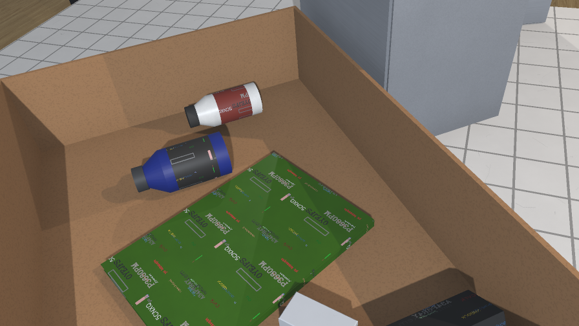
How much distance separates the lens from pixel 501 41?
56.4cm

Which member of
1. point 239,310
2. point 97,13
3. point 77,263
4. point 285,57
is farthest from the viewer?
point 97,13

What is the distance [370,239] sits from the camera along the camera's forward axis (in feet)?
1.655

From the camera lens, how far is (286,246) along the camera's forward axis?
49.2 centimetres

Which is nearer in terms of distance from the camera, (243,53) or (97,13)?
(243,53)

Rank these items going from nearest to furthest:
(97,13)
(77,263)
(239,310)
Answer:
(239,310) < (77,263) < (97,13)

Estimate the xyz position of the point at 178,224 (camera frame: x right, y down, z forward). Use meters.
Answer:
(-0.124, 0.068, 0.526)

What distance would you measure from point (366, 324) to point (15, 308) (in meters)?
0.307

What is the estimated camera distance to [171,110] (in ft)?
2.295

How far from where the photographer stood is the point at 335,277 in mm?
472

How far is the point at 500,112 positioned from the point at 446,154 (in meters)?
0.284

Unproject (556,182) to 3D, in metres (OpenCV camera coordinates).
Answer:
(0.309, 0.022, 0.549)

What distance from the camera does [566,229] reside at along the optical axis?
49.8cm

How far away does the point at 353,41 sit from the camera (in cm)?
58.4

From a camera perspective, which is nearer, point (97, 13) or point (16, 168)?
point (16, 168)

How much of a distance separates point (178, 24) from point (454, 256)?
0.711 m

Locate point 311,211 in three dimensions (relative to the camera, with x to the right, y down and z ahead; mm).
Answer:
(25, 54, 525)

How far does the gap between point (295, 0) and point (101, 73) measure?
0.495 metres

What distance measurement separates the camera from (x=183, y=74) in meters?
0.672

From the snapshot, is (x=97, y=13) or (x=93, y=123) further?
(x=97, y=13)

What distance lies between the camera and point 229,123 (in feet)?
2.224

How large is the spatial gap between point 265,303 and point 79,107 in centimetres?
38.8

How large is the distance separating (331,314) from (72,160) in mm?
425
